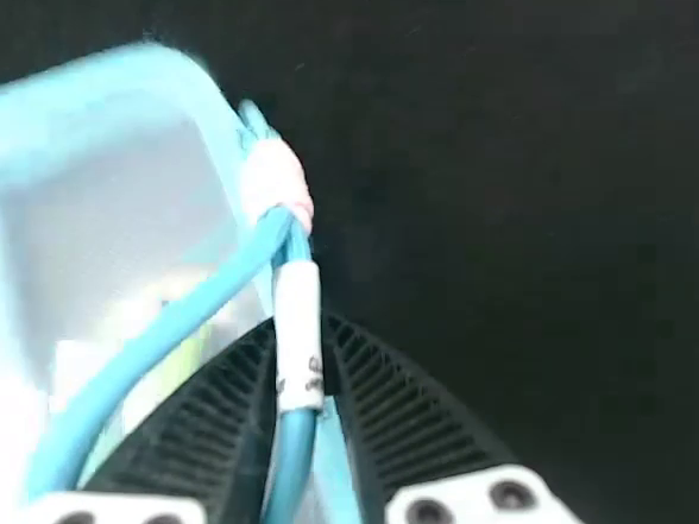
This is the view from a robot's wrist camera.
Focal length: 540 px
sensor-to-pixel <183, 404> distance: 100 mm
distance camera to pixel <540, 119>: 224 mm
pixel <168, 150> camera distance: 201 mm
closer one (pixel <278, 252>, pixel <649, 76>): pixel <278, 252>
